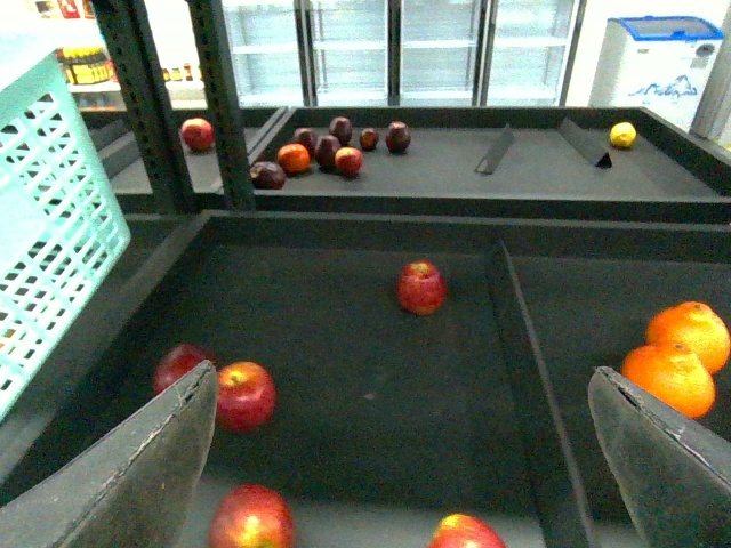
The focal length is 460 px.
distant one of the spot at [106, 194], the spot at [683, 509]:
The spot at [106, 194].
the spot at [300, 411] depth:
0.593 meters.
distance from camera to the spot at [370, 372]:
0.654 meters.
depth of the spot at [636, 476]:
0.084 meters.
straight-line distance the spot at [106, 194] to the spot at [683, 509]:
0.513 meters.
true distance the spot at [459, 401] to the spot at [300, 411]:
0.211 meters.
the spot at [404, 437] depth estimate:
0.561 meters.
